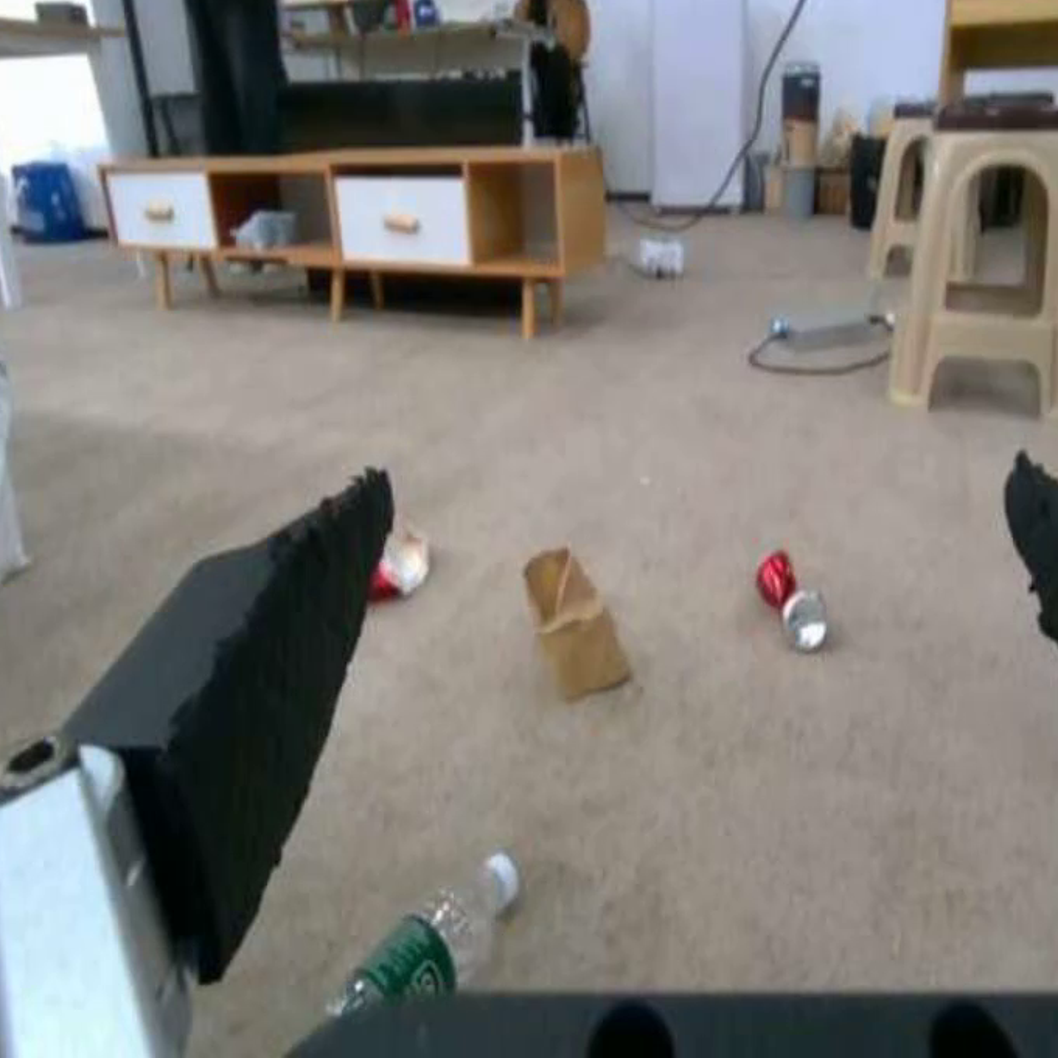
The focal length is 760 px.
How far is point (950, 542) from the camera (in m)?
1.14
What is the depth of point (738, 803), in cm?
73.2
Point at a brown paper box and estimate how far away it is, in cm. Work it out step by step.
Pixel: (575, 626)
Edges: (544, 552), (599, 690)
Span in the image = √((599 − 544)² + (690 − 552)²) = 149 px
Physical span ≈ 16.9 cm
Depth = focal length × physical span / span in the image = 760 × 16.9 / 149 = 86.2 cm
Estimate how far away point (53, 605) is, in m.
1.05
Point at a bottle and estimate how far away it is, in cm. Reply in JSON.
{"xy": [440, 945], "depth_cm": 55.0}
